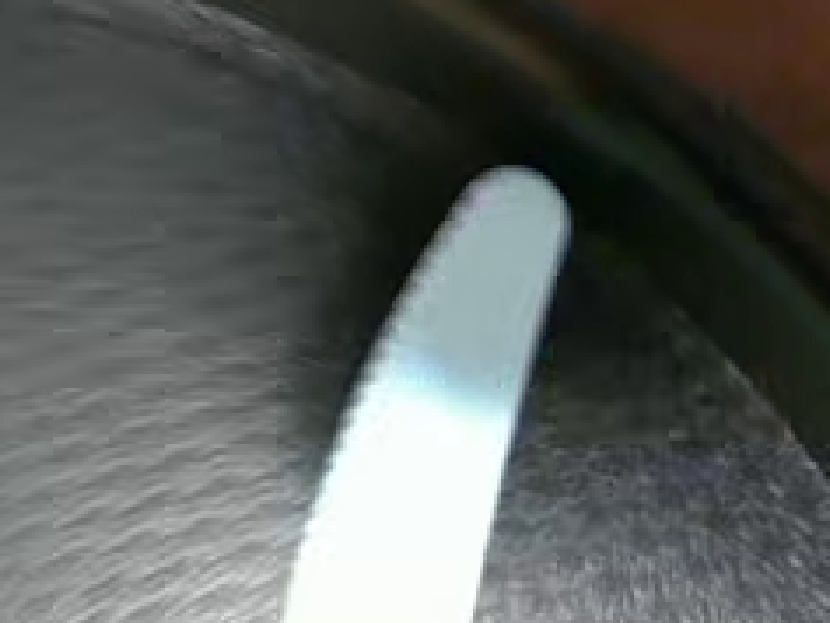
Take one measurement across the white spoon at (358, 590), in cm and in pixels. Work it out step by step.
Real span ≈ 2.3 cm
Endpoints: (289, 580), (476, 609)
Apparent span = √((476 - 289)² + (609 - 580)²) = 189 px
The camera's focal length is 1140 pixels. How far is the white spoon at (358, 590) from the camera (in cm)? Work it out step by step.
Distance = focal length × real span / apparent span = 1140 × 2.3 / 189 = 13.9 cm
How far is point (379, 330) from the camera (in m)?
0.140
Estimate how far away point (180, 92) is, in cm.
14.1
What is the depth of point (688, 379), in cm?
13.4
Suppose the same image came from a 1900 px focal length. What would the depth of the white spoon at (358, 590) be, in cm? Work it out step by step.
Distance = focal length × real span / apparent span = 1900 × 2.3 / 189 = 23.1 cm
